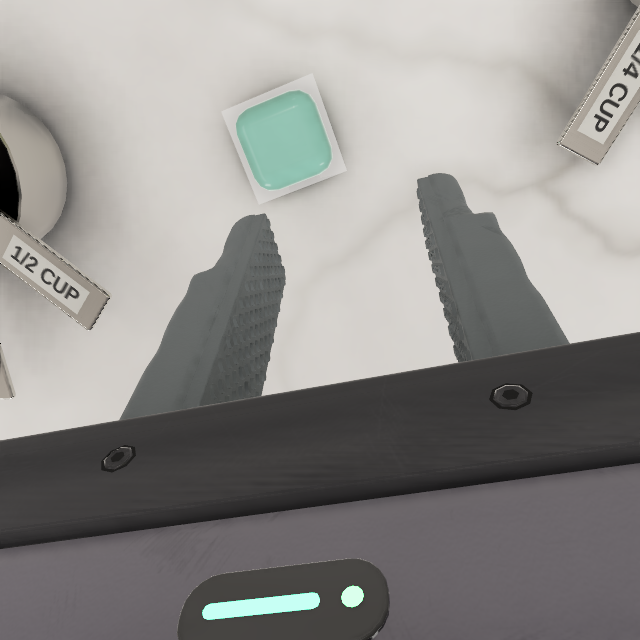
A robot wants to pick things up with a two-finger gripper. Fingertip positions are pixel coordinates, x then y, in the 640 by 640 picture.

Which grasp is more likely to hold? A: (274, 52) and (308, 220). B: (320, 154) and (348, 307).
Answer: A

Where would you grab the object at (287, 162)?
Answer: [[220, 168], [354, 113]]

